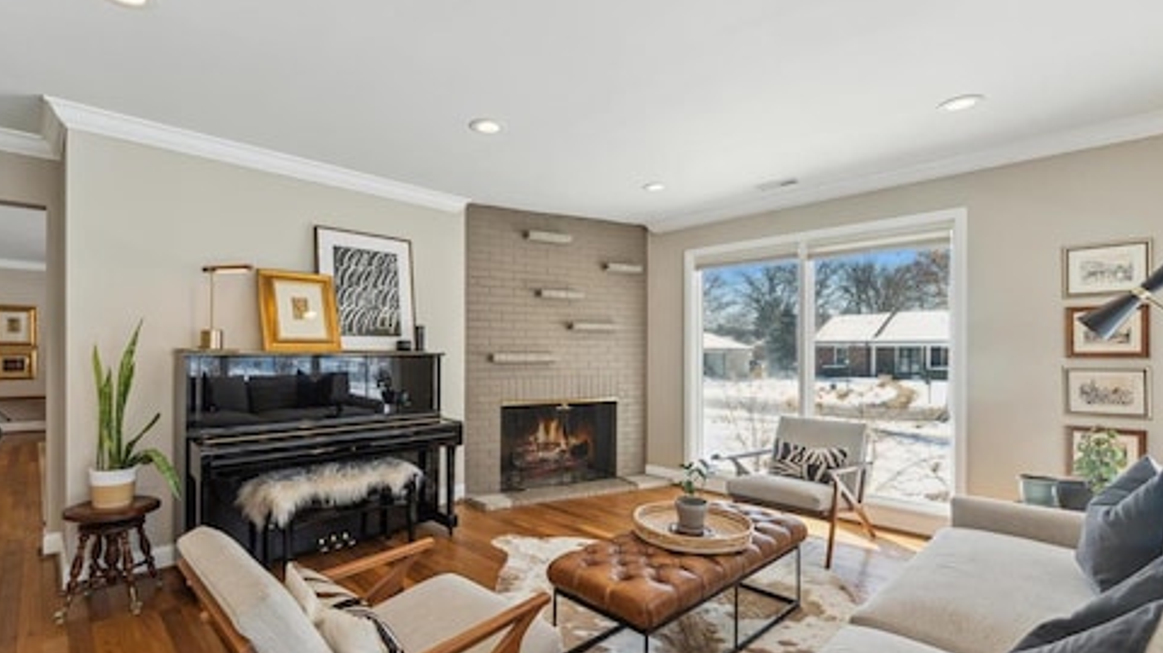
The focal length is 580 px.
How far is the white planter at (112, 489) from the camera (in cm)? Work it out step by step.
Endpoints: (88, 489), (135, 489)
Real size ≈ 23.0 cm
Apparent size = 135 - 88 = 47 px
Depth = focal length · real size / apparent size = 580 · 23.0 / 47 = 283.8 cm
